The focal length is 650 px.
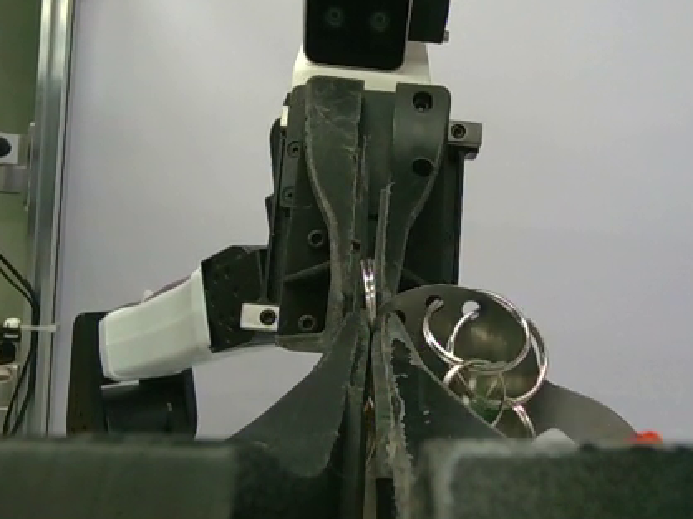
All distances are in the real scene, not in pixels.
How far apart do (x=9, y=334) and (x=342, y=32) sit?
1730 millimetres

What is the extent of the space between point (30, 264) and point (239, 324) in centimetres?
47.2

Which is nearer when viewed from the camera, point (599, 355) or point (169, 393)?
point (169, 393)

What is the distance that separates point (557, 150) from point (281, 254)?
59.3 centimetres

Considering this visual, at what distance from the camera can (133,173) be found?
0.759 m

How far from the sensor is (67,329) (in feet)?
2.503

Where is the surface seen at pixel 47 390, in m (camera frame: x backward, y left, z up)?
(-0.753, 0.340, -0.149)

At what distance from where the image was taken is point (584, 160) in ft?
2.504

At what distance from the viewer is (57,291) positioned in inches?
29.74

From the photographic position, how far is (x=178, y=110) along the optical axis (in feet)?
2.477

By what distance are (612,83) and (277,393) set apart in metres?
0.548

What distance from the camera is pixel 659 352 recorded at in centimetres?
77.6

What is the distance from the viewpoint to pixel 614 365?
0.776 metres

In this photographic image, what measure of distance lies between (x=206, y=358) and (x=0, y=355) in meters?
1.559

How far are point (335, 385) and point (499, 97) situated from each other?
2.351ft

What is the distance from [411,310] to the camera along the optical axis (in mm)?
223

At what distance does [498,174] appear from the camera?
30.05 inches

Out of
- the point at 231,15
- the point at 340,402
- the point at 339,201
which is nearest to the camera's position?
the point at 340,402

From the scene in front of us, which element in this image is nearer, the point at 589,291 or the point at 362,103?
the point at 362,103

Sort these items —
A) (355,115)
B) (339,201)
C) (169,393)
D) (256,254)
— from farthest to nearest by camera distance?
(169,393), (256,254), (355,115), (339,201)

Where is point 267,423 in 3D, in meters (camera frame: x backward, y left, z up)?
(-0.086, 0.010, -0.022)

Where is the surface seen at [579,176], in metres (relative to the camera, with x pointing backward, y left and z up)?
(-0.764, -0.280, 0.100)

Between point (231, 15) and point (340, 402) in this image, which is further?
point (231, 15)
